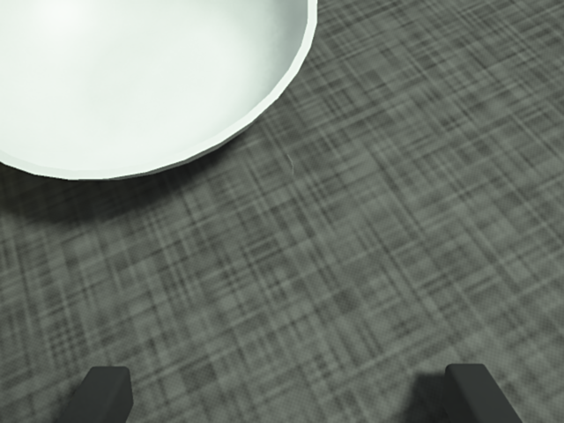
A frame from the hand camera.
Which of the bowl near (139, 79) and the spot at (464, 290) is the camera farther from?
The bowl near (139, 79).
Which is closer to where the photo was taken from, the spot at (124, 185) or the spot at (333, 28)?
The spot at (124, 185).
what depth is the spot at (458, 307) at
0.138 m.
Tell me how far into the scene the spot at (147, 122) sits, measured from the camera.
0.177 m.
